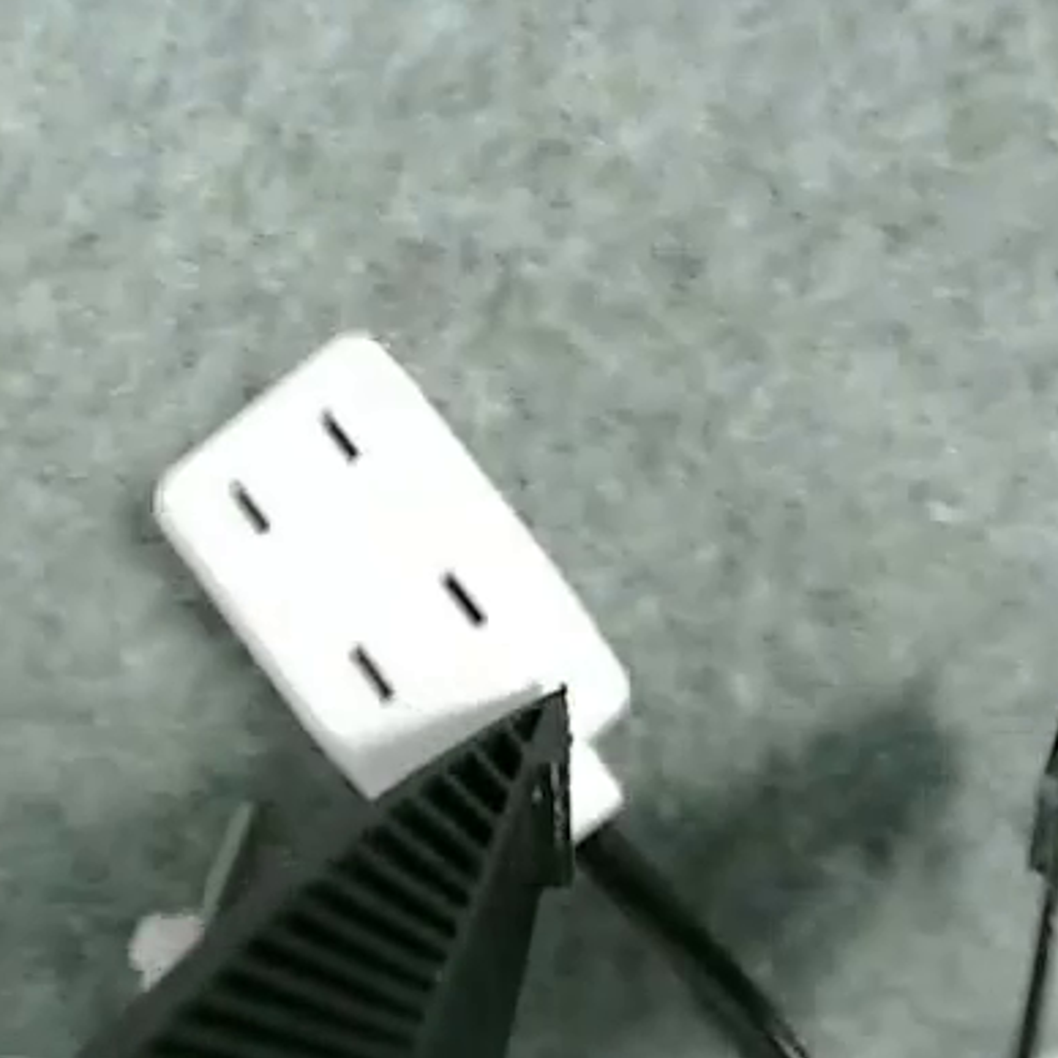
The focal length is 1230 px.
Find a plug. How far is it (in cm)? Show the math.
Location: (334, 516)
Edges: (295, 711), (531, 534)
Size in the image = √((531 − 295)² + (711 − 534)²) = 295 px
Physical size ≈ 3.0 cm
Depth = focal length × physical size / size in the image = 1230 × 3.0 / 295 = 12.5 cm
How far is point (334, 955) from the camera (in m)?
0.09
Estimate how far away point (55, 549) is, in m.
0.15
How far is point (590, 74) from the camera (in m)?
0.15
